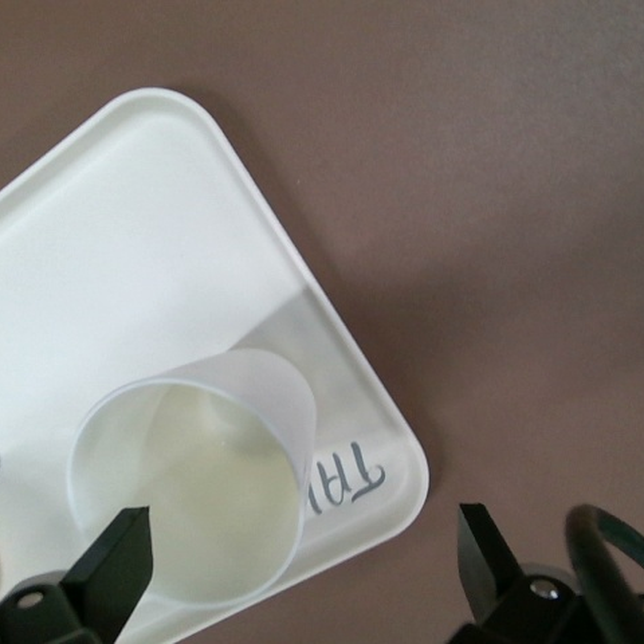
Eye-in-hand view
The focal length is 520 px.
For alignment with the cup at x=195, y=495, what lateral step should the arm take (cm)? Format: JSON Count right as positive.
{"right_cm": -4.5}

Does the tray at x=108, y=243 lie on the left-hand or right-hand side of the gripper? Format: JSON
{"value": "left"}

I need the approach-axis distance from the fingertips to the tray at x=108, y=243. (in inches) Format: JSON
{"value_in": 3.2}

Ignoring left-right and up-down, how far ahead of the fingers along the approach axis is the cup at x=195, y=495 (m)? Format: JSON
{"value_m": 0.040}

